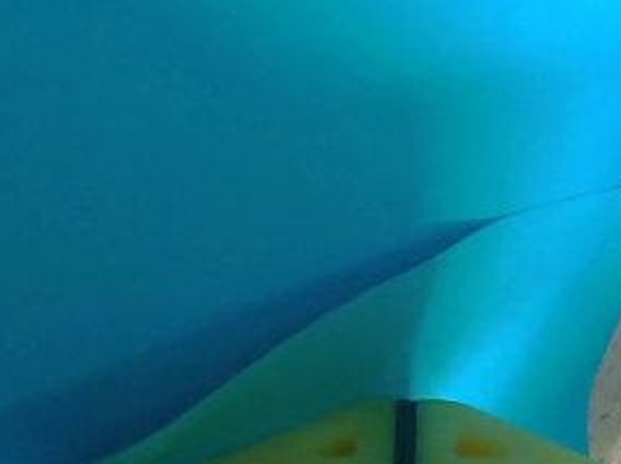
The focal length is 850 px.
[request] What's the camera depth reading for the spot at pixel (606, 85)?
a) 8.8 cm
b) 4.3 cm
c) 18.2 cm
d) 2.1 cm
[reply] a
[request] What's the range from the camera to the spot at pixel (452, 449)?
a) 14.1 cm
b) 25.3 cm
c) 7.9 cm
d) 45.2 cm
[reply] c
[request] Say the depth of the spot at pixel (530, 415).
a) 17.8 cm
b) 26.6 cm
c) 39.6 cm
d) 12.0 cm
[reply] d
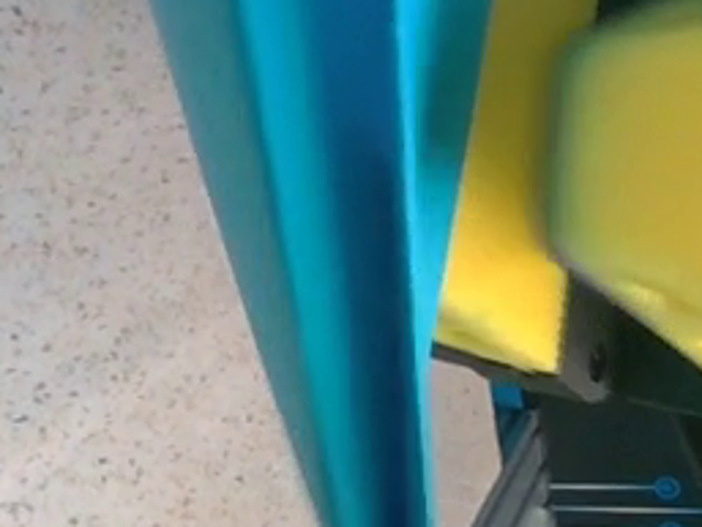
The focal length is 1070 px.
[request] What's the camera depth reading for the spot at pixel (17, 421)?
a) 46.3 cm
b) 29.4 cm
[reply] b
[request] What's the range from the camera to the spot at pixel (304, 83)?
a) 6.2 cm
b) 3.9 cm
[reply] a
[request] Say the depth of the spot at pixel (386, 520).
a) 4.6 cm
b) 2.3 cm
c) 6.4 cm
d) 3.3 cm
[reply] c
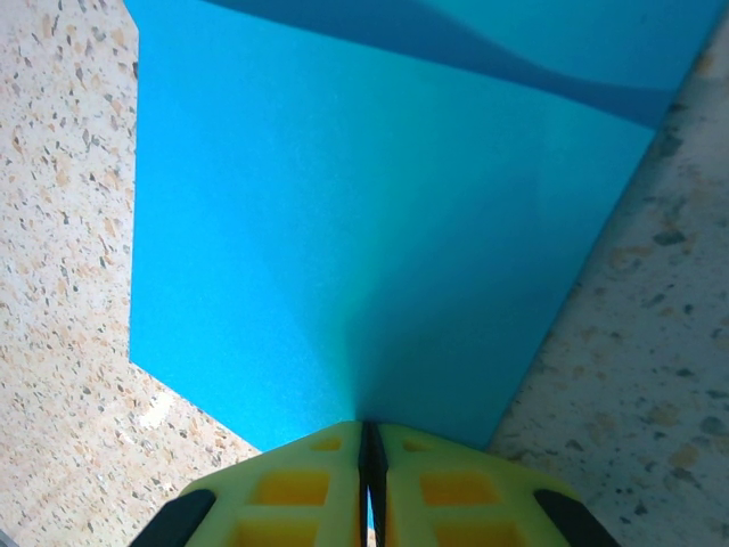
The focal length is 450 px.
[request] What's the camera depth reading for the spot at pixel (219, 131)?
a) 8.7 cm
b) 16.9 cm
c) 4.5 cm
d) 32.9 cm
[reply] a
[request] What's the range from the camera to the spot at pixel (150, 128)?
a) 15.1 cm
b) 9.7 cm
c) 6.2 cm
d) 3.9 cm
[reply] b
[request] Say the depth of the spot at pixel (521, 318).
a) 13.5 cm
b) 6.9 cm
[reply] b
